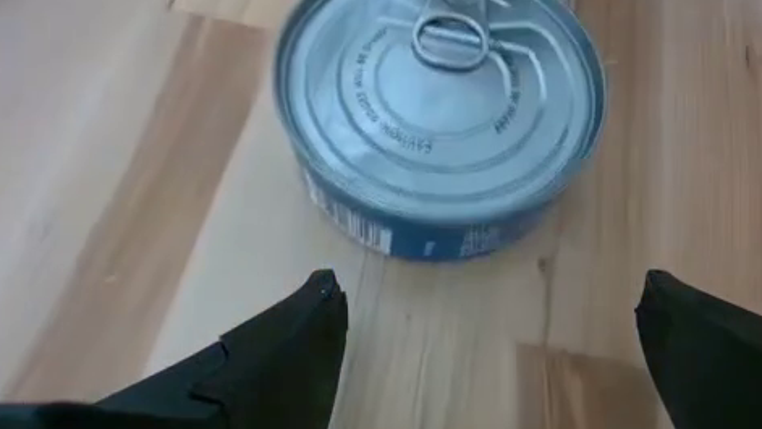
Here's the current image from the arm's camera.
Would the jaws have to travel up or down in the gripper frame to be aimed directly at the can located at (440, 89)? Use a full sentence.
In the gripper's own frame, the vertical direction toward the can located at (440, 89) is up.
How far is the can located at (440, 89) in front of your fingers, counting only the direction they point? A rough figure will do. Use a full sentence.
Ignoring sideways offset, the can located at (440, 89) is ahead of the fingertips along the tool axis by 5 centimeters.
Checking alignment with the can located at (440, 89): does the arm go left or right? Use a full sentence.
With respect to the fingers, the can located at (440, 89) is located on the left.
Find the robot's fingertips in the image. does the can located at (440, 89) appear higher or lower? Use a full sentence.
In the image, the can located at (440, 89) appears higher than the robot's fingertips.
